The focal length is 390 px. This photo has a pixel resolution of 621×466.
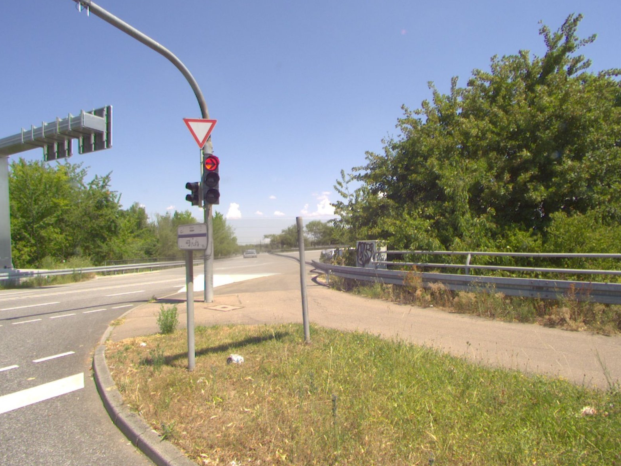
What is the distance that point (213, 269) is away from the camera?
437cm

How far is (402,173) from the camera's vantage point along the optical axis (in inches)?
456

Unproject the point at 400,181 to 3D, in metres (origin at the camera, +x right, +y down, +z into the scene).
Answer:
(2.77, -1.52, 11.89)

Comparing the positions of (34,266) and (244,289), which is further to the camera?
(34,266)

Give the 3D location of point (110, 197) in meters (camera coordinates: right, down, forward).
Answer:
(-17.10, -2.94, 33.38)

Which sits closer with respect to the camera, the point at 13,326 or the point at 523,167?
the point at 13,326

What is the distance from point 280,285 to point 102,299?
5414 mm

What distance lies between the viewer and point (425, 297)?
301 inches

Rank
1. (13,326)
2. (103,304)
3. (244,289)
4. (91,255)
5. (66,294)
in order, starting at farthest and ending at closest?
1. (91,255)
2. (66,294)
3. (244,289)
4. (103,304)
5. (13,326)

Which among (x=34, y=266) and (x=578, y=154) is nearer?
(x=578, y=154)

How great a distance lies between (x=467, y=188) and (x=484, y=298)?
252 centimetres

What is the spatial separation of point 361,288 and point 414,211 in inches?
99.0

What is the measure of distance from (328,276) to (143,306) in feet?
20.1

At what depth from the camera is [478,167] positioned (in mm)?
9105

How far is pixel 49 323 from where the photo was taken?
25.4ft

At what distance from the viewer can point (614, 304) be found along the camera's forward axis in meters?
5.78

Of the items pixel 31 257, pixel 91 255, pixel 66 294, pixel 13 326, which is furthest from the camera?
pixel 91 255

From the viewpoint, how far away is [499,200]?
9.39 meters

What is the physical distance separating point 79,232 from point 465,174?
34.7 meters

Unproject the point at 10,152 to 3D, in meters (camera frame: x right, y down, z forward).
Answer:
(-17.30, -4.49, 22.71)

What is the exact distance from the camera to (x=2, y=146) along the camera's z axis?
877 inches

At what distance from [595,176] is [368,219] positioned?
567 centimetres

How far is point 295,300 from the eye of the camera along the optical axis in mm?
9335
